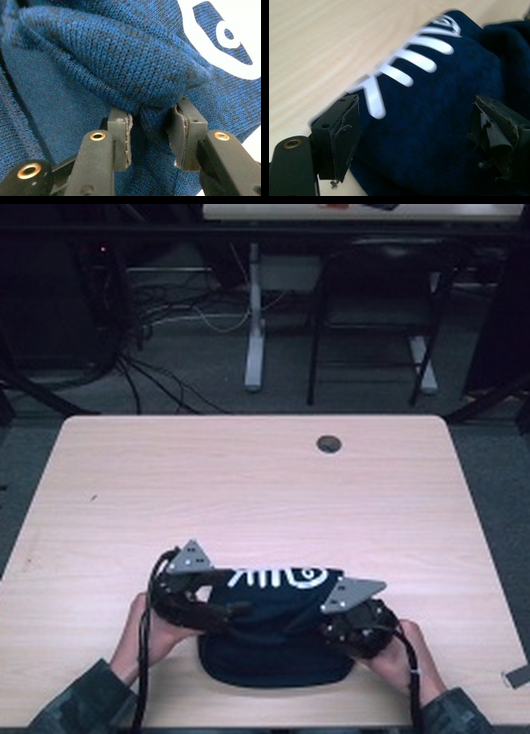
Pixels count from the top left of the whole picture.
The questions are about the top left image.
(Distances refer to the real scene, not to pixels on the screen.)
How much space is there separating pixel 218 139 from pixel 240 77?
77 mm

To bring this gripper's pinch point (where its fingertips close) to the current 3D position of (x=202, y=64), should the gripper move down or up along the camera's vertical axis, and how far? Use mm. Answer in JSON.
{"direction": "up", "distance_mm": 22}

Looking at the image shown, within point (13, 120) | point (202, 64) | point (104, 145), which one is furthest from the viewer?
point (13, 120)

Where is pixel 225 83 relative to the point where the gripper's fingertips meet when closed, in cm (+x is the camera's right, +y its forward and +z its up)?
(5.4, 0.9, 1.6)

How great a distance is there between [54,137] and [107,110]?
1.46 inches

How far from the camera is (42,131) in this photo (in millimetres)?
109

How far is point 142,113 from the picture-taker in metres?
0.085

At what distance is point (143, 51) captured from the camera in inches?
2.76

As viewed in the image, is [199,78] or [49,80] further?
[49,80]

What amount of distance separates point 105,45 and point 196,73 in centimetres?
3.9

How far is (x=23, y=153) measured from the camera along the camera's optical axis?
0.101m

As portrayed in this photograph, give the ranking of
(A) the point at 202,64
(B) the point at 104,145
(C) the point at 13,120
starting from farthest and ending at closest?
(C) the point at 13,120
(A) the point at 202,64
(B) the point at 104,145

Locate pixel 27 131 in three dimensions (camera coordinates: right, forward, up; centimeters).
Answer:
(-6.0, 10.5, -2.0)

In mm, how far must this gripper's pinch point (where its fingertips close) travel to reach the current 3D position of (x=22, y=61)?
89

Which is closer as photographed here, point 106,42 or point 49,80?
point 106,42

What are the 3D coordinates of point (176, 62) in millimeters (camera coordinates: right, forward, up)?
(18, 70, 14)

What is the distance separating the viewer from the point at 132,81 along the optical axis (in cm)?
7.4

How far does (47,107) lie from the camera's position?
0.112 meters

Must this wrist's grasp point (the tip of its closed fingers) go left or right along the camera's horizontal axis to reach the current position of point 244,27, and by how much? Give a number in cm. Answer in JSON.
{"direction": "right", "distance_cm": 10.2}

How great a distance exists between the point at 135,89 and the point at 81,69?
0.027 m

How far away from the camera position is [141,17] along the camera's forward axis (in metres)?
0.073

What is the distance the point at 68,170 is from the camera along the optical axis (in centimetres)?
6.5

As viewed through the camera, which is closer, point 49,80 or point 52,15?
point 52,15

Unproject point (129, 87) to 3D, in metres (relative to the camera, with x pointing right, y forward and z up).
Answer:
(0.000, 0.076, 0.004)

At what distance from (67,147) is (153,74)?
69 millimetres

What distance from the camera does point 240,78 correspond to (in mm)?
122
